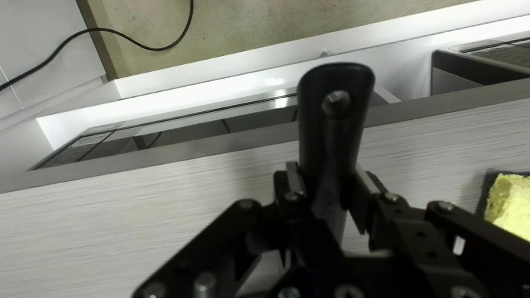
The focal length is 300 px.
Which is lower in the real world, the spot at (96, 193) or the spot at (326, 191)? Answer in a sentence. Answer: Of the spot at (96, 193) and the spot at (326, 191), the spot at (96, 193) is lower.
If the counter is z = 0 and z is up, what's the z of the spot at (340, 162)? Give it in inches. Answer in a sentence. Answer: Measured up from the counter, the spot at (340, 162) is at 3.1 inches.
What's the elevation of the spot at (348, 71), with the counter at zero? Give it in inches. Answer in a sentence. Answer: The spot at (348, 71) is 3.3 inches above the counter.
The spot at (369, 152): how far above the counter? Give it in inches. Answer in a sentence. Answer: Measured up from the counter, the spot at (369, 152) is at 0.0 inches.
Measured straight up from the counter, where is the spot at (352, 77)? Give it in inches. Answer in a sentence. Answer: The spot at (352, 77) is 3.3 inches above the counter.
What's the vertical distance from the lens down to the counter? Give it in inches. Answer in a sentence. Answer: The camera is 8.0 inches above the counter.
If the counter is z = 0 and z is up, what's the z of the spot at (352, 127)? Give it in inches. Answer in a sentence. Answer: Measured up from the counter, the spot at (352, 127) is at 3.2 inches.
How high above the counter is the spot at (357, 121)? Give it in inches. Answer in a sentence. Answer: The spot at (357, 121) is 3.2 inches above the counter.
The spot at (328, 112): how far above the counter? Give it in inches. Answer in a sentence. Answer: Measured up from the counter, the spot at (328, 112) is at 3.3 inches.
